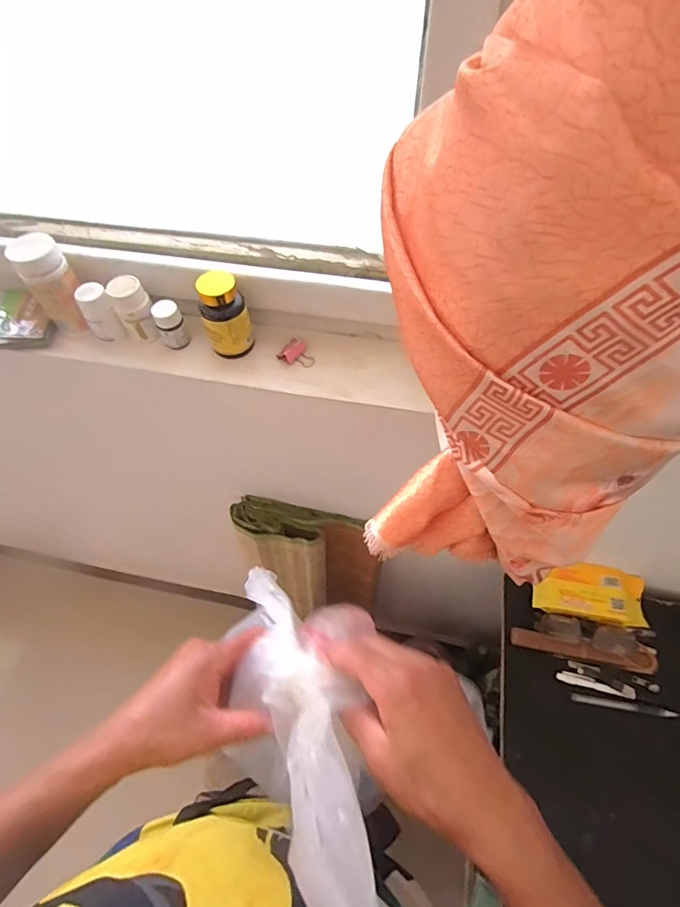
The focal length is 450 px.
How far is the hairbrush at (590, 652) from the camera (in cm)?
62.2
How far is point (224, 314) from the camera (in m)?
0.48
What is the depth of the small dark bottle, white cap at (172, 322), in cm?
52.2
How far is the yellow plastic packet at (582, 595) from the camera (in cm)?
65.4
